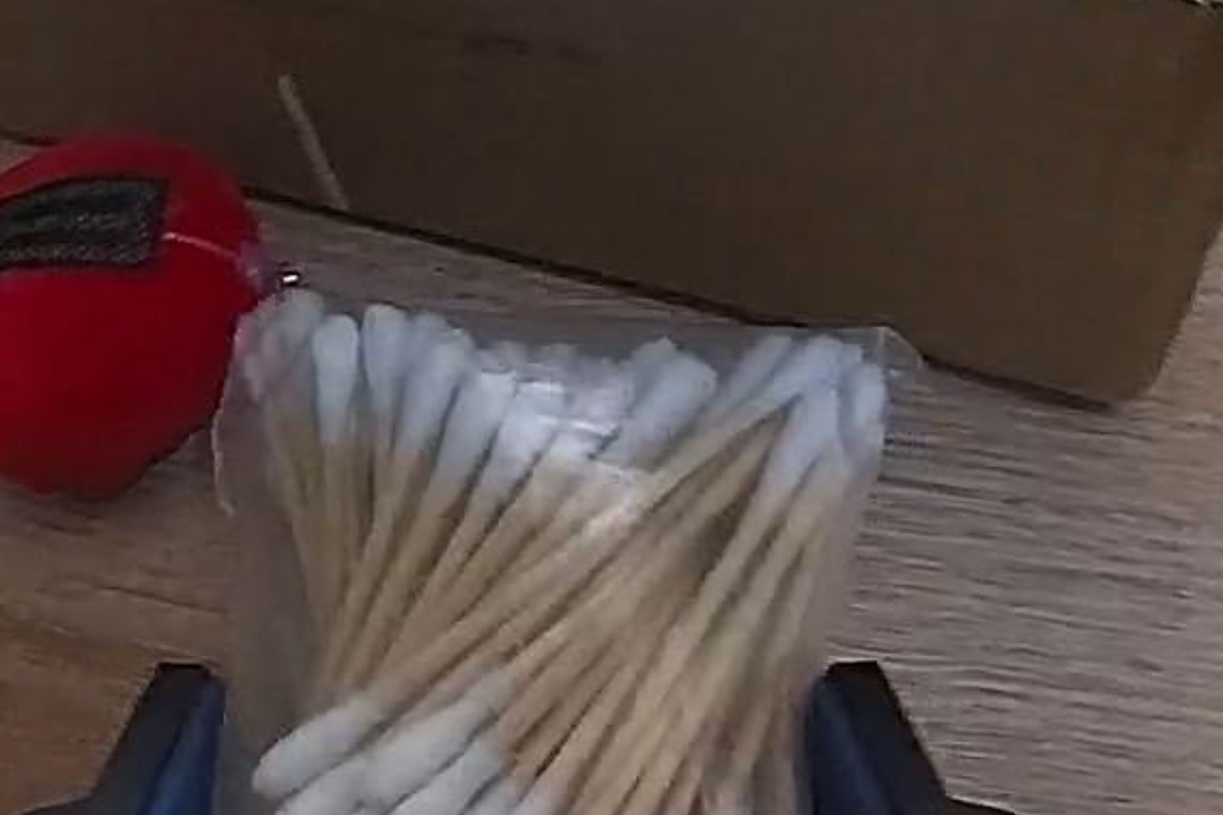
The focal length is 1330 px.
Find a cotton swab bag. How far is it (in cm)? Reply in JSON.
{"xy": [557, 659], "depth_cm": 11.2}
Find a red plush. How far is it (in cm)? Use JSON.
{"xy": [84, 315], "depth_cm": 14.9}
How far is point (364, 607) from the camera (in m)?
0.118
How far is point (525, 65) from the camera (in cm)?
14.2
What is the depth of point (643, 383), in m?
0.127
